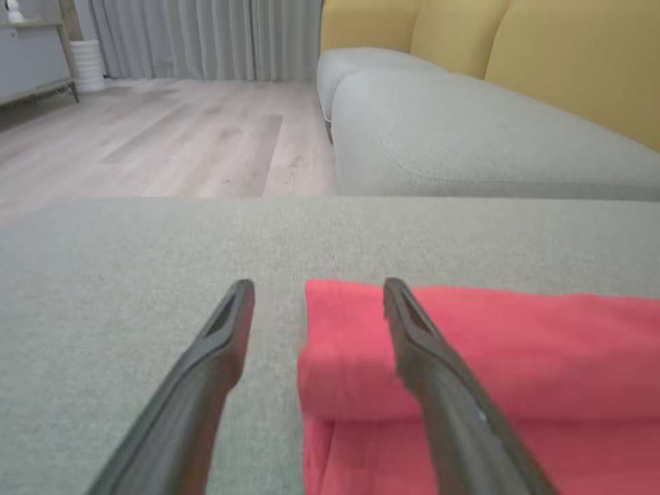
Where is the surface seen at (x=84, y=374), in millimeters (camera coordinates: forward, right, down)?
(150, -116, 60)

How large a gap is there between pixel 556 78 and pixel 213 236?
1153 millimetres

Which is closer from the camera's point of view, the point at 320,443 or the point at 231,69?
the point at 320,443

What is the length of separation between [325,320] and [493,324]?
0.07 m

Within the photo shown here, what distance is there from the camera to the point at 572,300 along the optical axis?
0.17 meters

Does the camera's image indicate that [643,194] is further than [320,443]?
Yes

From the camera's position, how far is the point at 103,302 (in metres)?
0.19

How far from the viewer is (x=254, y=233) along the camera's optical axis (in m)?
0.26

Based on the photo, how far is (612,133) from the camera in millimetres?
696

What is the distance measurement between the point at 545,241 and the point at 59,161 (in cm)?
174.4

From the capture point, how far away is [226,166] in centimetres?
138.7

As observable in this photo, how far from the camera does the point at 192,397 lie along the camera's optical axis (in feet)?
0.21

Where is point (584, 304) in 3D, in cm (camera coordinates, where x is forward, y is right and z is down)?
(16.1, 12.2, 2.7)

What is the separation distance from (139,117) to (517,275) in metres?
2.30

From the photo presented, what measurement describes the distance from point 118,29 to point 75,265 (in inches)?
149.40

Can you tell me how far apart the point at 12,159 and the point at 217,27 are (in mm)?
2319

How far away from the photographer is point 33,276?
0.21 m

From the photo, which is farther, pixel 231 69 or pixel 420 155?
pixel 231 69

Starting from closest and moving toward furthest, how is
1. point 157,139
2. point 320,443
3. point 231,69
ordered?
point 320,443
point 157,139
point 231,69

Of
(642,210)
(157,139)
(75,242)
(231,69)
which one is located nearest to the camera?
(75,242)

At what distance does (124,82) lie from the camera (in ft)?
9.93

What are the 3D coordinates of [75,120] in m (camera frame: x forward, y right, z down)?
(1.894, -1.475, -0.740)

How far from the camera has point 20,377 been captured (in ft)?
0.48
